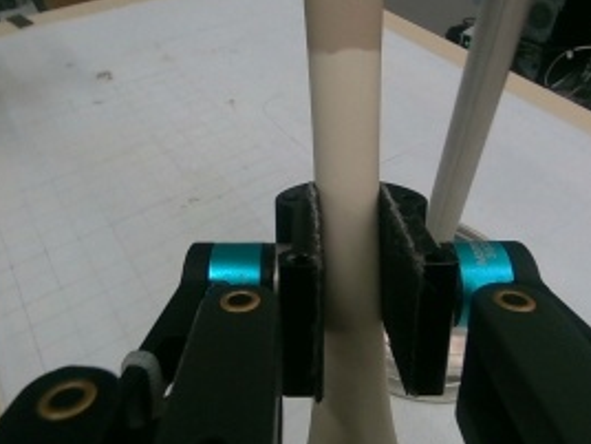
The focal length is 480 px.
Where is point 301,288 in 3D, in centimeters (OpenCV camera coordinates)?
(0.1, 1.0, 7.5)

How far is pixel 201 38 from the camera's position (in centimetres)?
58.7

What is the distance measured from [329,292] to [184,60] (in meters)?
0.504

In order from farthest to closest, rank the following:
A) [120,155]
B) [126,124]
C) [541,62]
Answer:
[541,62] → [126,124] → [120,155]

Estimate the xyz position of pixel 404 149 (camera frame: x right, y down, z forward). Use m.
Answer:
(0.098, -0.065, 0.427)

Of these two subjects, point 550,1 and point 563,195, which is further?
point 550,1

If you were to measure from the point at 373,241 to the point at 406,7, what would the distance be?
2413 millimetres

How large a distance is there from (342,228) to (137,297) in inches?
9.99

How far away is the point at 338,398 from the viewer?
11.2cm

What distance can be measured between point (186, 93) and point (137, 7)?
0.250 meters

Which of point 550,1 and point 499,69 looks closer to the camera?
point 499,69

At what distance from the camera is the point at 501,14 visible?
179mm

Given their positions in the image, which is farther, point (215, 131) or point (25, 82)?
point (25, 82)

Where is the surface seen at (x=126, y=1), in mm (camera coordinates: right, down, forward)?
(-240, -314, 672)

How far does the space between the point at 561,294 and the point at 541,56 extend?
1.516 meters

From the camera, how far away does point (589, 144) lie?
43.0 centimetres

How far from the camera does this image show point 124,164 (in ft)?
1.365

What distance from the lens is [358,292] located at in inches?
3.98

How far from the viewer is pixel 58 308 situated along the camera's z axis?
0.314 m

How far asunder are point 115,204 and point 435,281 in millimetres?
349

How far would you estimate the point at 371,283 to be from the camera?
10.1cm

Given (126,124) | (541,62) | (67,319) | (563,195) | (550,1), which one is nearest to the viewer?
(67,319)

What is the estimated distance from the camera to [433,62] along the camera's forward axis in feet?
1.762
